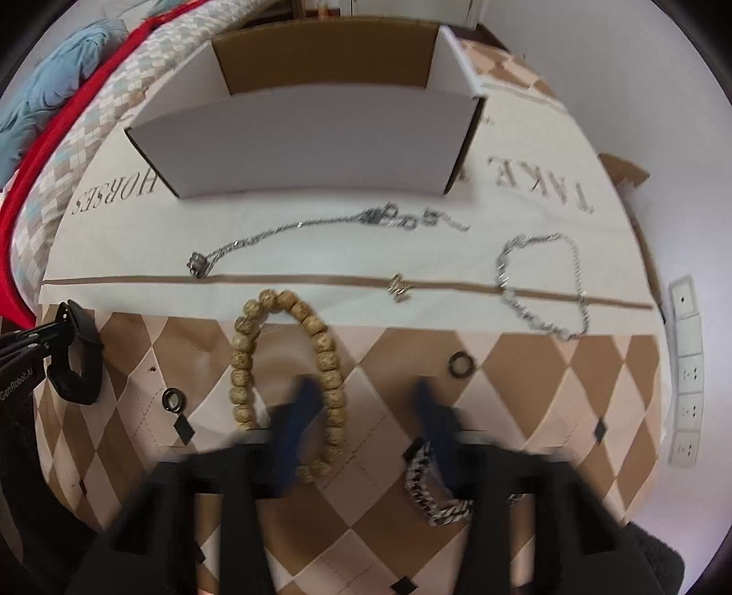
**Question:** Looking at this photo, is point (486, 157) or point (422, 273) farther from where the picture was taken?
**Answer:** Point (486, 157).

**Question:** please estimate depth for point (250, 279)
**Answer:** 5.4 inches.

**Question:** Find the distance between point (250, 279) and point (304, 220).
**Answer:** 1.7 inches.

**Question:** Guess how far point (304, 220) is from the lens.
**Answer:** 5.8 inches.

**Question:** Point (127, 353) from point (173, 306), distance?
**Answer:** 1.8 inches.

